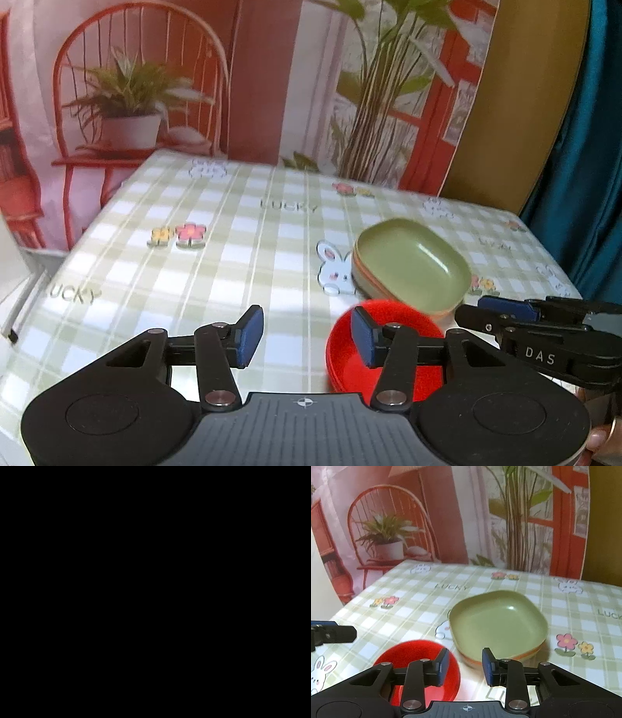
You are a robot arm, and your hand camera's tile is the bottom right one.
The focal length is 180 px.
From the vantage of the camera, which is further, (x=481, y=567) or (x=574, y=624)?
(x=481, y=567)

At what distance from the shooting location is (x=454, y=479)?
0.470 metres

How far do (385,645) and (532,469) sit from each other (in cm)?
56.3

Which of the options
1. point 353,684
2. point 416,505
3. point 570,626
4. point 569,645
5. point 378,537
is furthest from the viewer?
point 378,537

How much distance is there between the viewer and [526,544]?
0.534 meters

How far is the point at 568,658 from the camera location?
0.818 feet

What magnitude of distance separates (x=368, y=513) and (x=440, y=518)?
31.4 centimetres

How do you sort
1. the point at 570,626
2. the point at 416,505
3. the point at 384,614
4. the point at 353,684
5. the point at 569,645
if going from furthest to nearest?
the point at 416,505, the point at 384,614, the point at 570,626, the point at 569,645, the point at 353,684

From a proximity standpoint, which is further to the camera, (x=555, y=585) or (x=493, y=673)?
(x=555, y=585)

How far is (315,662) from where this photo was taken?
0.884 ft

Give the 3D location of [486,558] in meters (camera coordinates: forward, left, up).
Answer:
(0.622, -0.070, 0.119)

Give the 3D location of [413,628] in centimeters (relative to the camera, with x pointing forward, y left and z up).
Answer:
(34.9, 10.8, -7.3)

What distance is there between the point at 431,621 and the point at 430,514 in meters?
0.393

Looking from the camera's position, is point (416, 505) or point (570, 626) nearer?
point (570, 626)

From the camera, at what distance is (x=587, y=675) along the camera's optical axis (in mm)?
213

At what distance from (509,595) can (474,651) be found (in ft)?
0.417

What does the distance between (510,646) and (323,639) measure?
267mm

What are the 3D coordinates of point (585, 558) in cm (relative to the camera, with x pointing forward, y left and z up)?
(46.3, -36.6, 11.4)

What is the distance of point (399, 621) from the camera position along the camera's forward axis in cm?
37.4

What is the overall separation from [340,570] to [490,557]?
0.793m

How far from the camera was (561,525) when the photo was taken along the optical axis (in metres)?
0.450

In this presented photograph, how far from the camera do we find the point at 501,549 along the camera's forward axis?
0.580m

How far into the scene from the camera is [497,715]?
0.159ft
